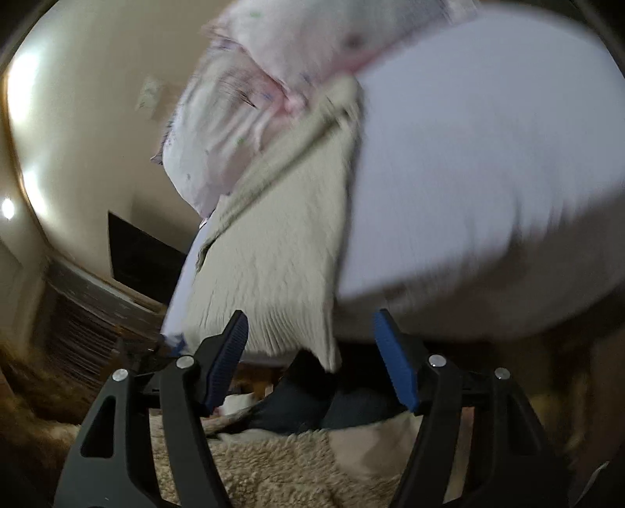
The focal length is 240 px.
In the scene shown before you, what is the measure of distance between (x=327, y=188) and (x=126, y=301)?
9.581 ft

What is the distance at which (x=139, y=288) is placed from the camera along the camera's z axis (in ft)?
4.53

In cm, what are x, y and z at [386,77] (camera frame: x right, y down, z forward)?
(12.2, -27.6, 27.5)

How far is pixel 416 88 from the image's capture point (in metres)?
0.21

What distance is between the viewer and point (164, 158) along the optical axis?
2.198 ft

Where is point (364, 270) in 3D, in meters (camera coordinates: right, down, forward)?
(0.044, 0.010, 0.178)

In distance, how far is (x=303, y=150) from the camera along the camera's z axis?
1.158 ft

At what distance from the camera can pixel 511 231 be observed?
0.10 m

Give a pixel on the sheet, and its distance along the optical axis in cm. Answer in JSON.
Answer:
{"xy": [488, 156], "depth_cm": 12.4}

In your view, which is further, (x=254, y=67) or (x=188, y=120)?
(x=188, y=120)

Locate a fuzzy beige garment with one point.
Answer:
[273,469]

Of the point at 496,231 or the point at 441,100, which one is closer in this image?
the point at 496,231

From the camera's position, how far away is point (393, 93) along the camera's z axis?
0.24 m

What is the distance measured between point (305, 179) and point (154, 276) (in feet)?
4.42

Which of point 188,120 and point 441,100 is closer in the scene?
point 441,100

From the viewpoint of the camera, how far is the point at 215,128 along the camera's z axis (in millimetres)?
527

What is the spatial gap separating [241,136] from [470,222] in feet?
1.85

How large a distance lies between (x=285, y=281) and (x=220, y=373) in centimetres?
16.7

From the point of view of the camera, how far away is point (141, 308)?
7.440ft
